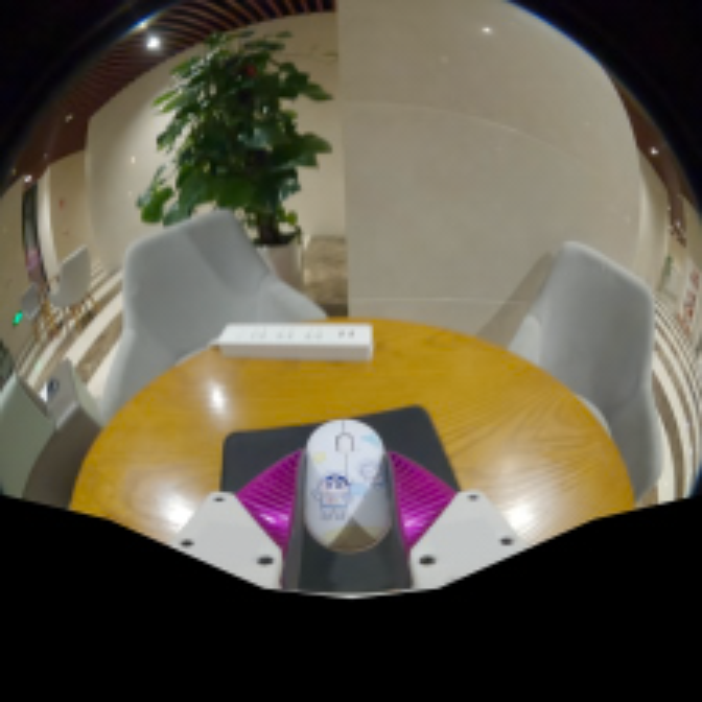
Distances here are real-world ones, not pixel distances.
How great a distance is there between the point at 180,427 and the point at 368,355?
282 millimetres

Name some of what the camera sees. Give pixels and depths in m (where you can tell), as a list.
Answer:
- mat [261,459]: 0.275 m
- mouse [340,484]

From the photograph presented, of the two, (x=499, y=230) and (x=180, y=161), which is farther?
(x=180, y=161)

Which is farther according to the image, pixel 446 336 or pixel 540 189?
pixel 540 189

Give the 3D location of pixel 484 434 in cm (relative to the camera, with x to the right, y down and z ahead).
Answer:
(15.9, 10.0, 29.1)

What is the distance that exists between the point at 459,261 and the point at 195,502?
2.879 ft

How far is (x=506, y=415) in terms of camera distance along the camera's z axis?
0.308 meters

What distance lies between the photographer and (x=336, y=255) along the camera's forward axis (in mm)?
3032

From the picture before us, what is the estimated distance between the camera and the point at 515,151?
0.532 meters

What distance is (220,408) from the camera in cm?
33.0

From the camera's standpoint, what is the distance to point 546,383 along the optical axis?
342 millimetres

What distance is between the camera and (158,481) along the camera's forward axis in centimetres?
23.7

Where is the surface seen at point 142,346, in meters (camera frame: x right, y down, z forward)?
(-0.688, -0.012, 0.708)

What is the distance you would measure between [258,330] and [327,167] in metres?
3.468

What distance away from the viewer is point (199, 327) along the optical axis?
2.897ft

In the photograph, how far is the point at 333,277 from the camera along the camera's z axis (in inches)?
101.55

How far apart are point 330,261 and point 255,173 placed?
6.103ft

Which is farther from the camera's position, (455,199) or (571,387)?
(571,387)
